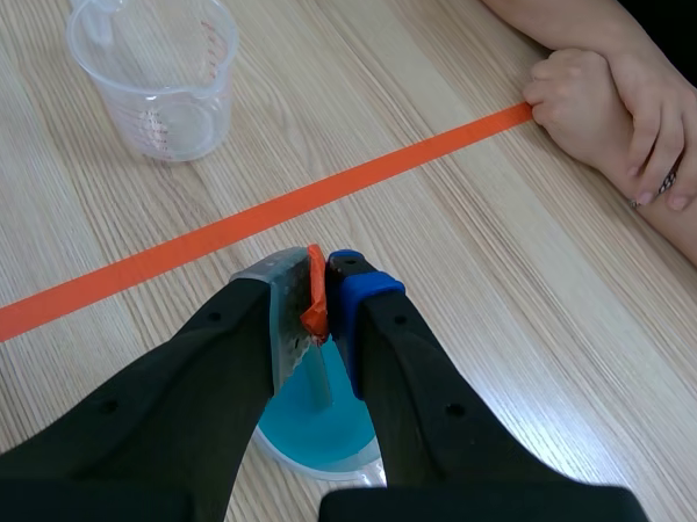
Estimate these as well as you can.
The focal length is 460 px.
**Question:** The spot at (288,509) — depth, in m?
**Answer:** 0.260 m

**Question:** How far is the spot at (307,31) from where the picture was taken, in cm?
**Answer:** 41.3 cm

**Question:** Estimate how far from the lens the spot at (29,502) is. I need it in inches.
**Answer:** 1.8 in

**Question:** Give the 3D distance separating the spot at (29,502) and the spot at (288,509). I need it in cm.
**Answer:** 24.5 cm

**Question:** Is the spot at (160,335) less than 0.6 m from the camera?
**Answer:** yes

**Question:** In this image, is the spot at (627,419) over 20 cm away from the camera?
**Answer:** yes

